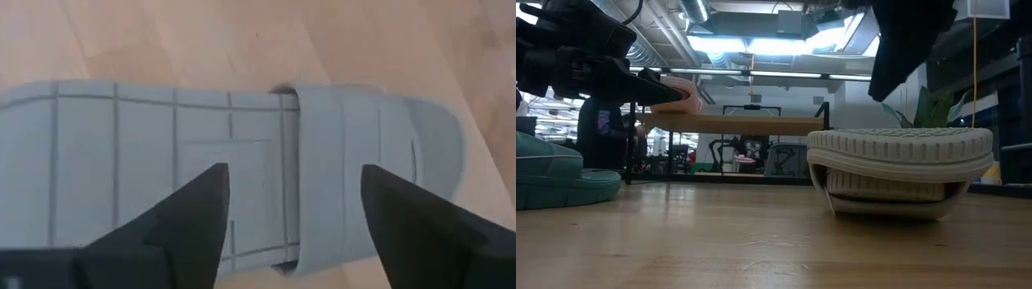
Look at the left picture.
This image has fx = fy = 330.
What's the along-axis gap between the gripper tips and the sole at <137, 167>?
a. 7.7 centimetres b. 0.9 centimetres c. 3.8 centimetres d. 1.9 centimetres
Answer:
c
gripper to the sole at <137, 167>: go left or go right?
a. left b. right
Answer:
a
